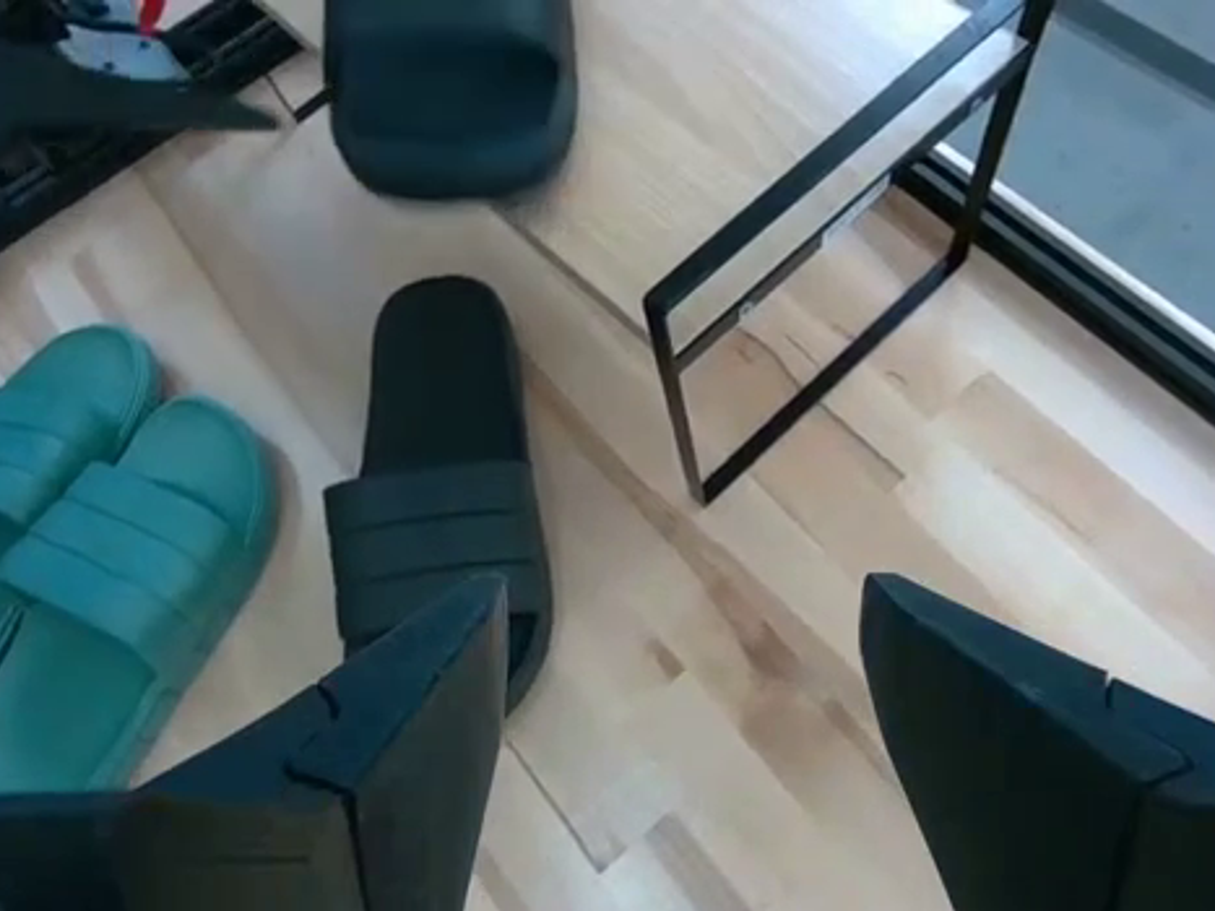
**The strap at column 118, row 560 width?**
9.2 centimeters wide.

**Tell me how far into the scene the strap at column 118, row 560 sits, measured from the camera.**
40.7 centimeters, roughly.

